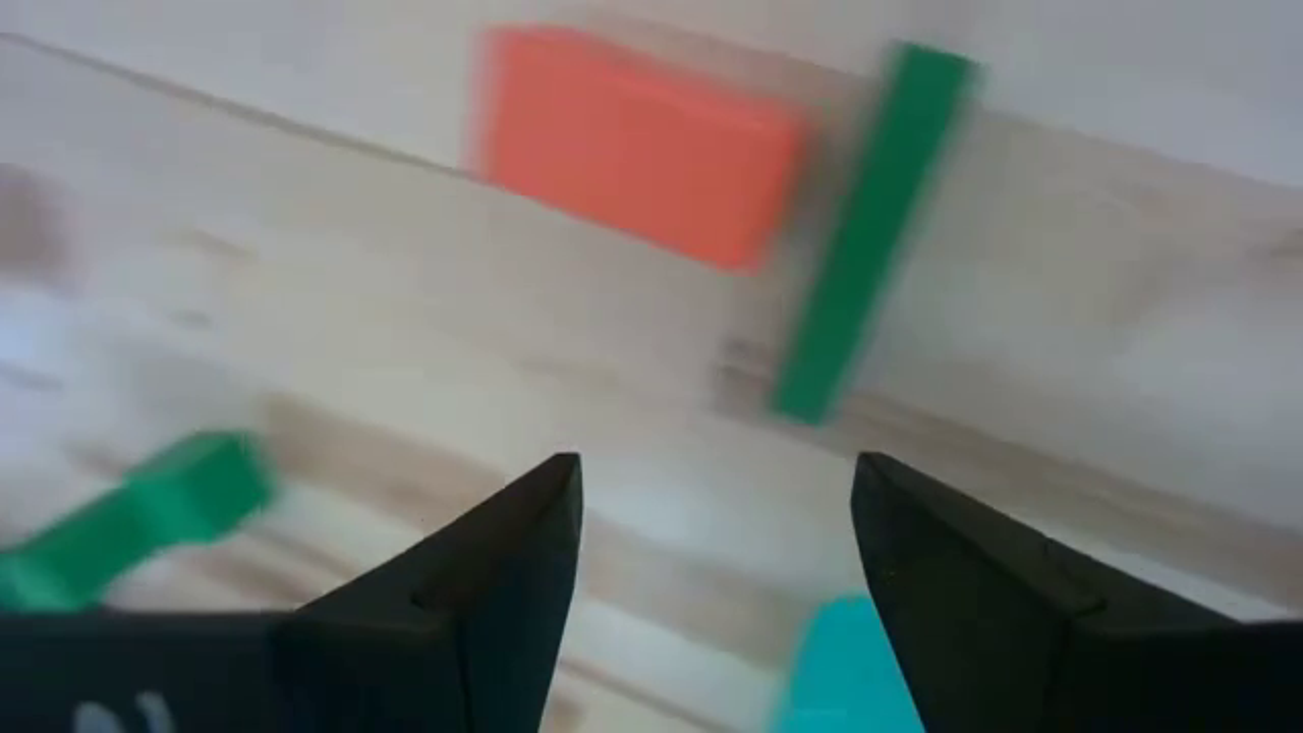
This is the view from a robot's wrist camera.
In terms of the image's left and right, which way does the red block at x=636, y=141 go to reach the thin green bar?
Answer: right
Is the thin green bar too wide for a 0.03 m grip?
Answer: no
